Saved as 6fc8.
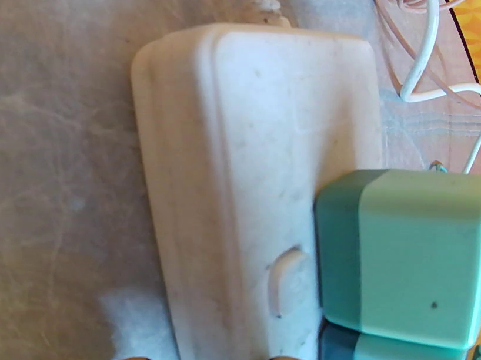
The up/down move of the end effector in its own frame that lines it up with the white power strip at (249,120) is 6 cm up.
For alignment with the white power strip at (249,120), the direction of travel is right.
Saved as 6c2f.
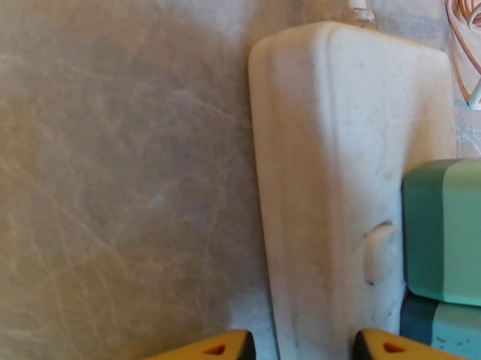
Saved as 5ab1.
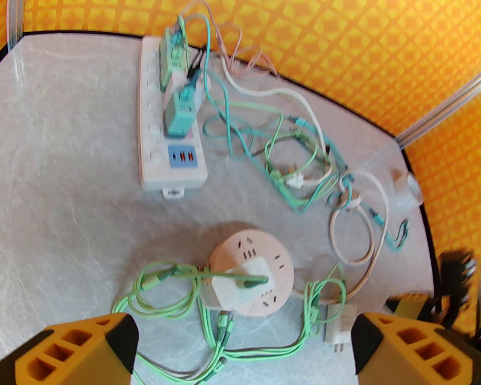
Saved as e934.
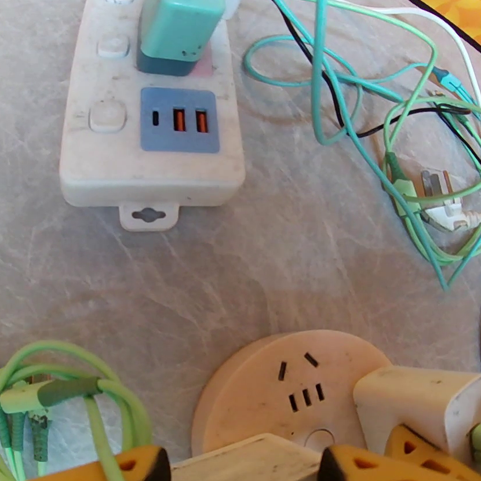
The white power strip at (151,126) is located 12 cm from the end effector's fingertips.
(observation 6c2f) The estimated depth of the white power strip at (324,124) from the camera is 8 cm.
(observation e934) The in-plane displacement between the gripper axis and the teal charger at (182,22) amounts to 1 cm left and 11 cm up.
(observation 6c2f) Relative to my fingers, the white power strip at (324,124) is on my right.
